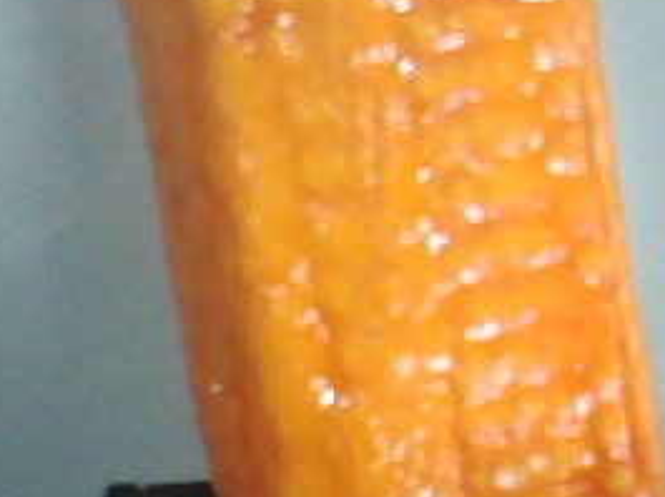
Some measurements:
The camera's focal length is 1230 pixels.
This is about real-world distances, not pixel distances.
Tell me how far it is between the spot at (395, 131) and the spot at (38, 249). A rough figure will do. Reply in plain English. The direct distance between the spot at (395, 131) and the spot at (38, 249) works out to 3 in.
How far into the scene is the spot at (628, 53), counting from the camera? A rough figure will do. Reply in plain English. The spot at (628, 53) sits 6 in from the camera.
I want to know how far the spot at (570, 33) is from the camera. A rough figure will do. Reply in plain English. From the look of it, the spot at (570, 33) is 3 in from the camera.
